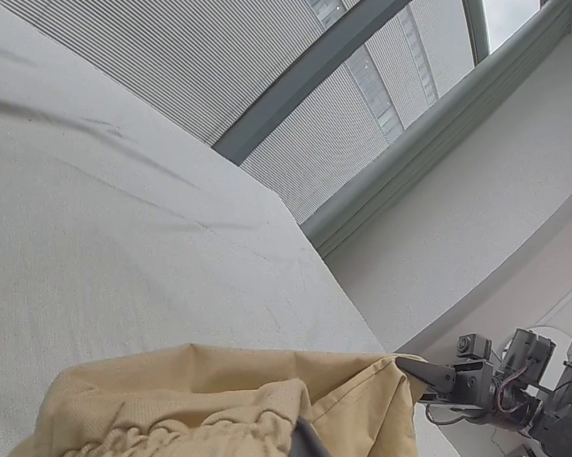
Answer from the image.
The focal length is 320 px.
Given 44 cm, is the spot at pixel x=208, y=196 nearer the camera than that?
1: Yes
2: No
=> 2
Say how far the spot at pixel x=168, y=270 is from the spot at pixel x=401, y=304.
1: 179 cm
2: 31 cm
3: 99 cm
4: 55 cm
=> 1
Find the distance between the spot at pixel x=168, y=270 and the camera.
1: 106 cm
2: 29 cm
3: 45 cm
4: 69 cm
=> 3
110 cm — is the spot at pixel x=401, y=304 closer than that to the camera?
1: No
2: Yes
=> 1
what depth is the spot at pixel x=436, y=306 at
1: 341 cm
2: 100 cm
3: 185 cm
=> 3
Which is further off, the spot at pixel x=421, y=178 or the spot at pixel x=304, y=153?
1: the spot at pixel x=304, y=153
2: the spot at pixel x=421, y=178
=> 2
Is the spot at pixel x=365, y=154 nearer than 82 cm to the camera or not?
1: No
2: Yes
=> 1
